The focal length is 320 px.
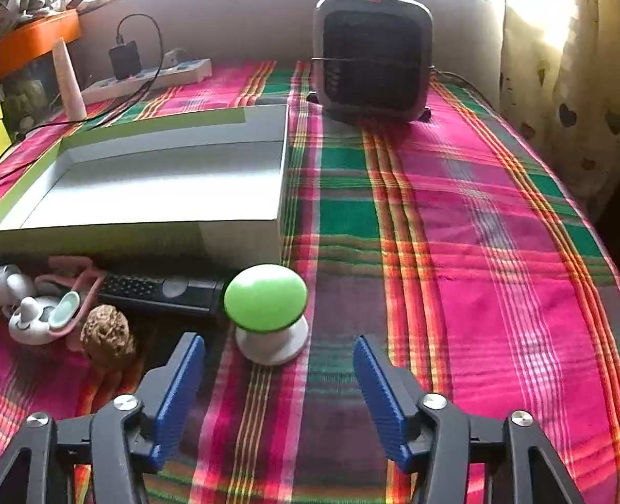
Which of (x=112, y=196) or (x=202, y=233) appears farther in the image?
(x=112, y=196)

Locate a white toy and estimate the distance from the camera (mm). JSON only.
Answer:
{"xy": [34, 319], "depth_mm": 117}

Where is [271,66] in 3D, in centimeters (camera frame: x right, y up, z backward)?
(-5.8, 32.3, -48.1)

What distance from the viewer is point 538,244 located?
0.188 meters

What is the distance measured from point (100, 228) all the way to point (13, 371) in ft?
0.343

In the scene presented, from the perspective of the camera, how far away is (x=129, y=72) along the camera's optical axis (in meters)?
0.428

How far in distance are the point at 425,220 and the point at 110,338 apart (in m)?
0.192

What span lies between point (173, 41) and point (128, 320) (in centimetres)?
61.5

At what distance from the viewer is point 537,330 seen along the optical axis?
14.1 cm

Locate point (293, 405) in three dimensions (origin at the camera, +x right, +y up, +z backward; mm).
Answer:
(-6, -63, -120)

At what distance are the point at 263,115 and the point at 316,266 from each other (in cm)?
14.8

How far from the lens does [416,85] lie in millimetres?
262

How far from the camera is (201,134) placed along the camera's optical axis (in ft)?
0.838

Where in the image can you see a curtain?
[588,43]

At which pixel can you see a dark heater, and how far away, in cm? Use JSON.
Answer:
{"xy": [374, 64], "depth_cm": 25.7}

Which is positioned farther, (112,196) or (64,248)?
(112,196)

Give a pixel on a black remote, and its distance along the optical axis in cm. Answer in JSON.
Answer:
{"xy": [162, 292], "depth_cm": 13.3}

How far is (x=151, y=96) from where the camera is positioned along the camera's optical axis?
399 millimetres

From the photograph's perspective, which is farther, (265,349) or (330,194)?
(330,194)

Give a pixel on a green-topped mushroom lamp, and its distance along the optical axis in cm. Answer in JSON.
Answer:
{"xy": [267, 311], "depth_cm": 11.8}

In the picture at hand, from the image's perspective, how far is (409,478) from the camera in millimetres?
97

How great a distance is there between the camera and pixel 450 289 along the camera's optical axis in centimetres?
16.1
